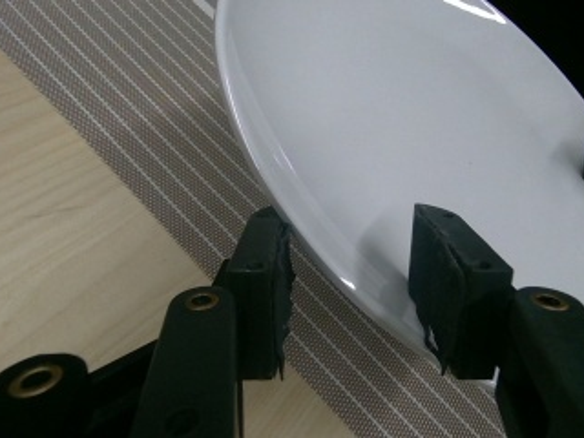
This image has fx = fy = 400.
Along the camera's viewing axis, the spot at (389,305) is 0.09 meters out.
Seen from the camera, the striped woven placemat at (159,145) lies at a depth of 0.25 meters.
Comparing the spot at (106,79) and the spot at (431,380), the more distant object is the spot at (106,79).
